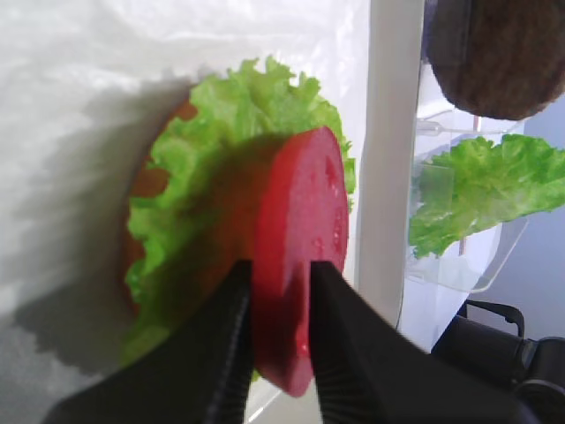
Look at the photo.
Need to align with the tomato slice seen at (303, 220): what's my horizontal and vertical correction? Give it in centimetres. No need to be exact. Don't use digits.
right by zero centimetres / up by two centimetres
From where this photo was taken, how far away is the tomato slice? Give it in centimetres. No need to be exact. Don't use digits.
twelve centimetres
